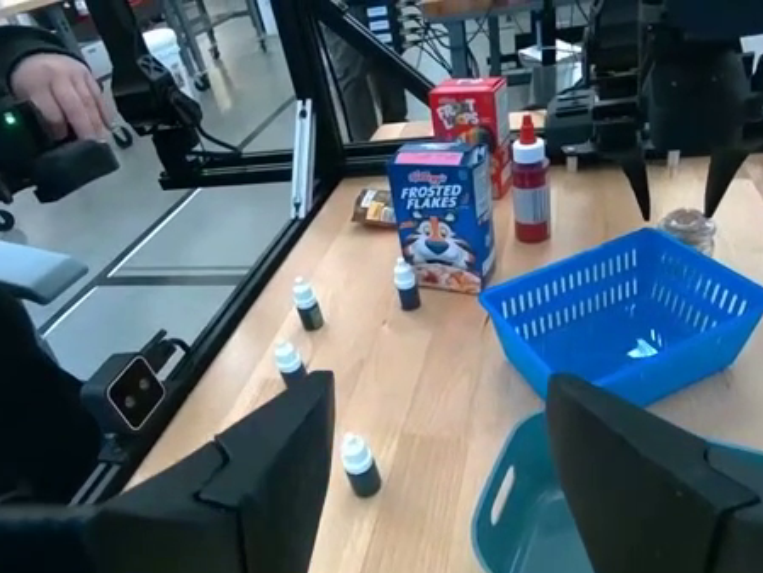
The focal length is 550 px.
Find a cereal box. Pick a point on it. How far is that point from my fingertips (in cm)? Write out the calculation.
Where the fingertips would meet: at (448, 398), depth ≈ 10.9 cm
Cereal box: at (437, 170), depth ≈ 42.8 cm
Ahead = object depth − fingertip depth = 42.8 − 10.9 = 31.9 cm
Right of the fingertips ≈ 2.2 cm
Down from the fingertips ≈ -12.1 cm
Distance = √(ahead² + right² + down²) = √(31.9² + 2.2² + (-12.1)²) = 34.2 cm
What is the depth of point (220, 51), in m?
4.804
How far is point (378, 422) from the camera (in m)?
0.389
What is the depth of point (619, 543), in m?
0.080
